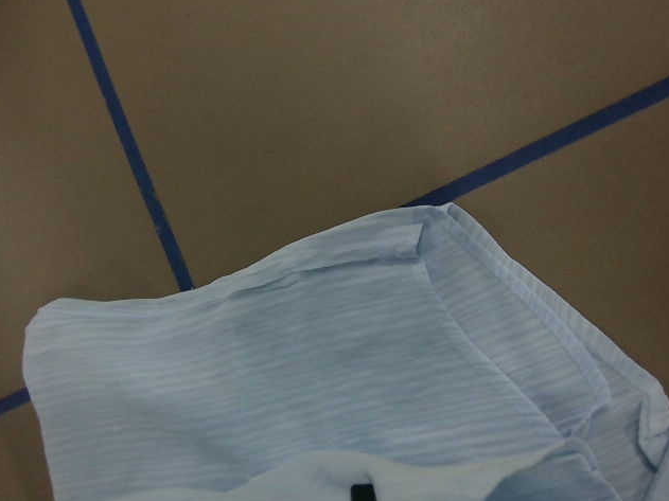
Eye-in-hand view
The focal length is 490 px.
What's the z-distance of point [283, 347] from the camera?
about 11.3 inches
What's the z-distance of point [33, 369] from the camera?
about 12.5 inches
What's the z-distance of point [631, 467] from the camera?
about 9.8 inches
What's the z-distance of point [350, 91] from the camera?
about 11.6 inches
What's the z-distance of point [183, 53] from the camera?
about 12.7 inches
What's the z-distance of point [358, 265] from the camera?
about 11.1 inches
